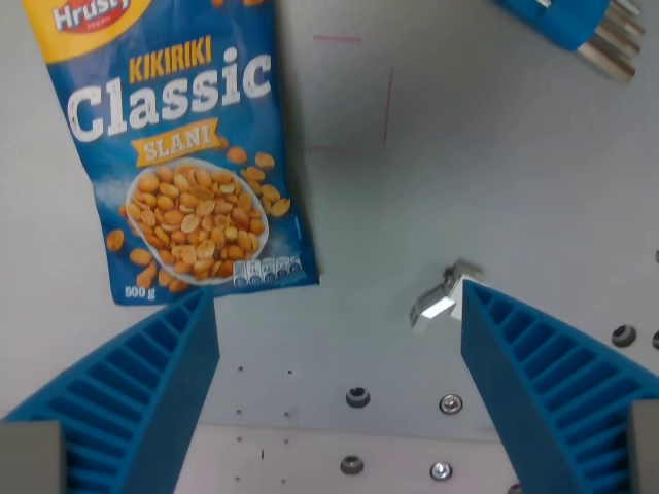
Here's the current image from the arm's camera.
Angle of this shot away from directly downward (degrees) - 21 degrees
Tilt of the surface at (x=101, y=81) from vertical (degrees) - 83 degrees
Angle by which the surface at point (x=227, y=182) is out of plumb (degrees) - 68 degrees
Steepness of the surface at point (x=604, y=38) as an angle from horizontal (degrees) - 14 degrees
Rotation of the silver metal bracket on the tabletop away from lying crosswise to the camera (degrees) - 48 degrees
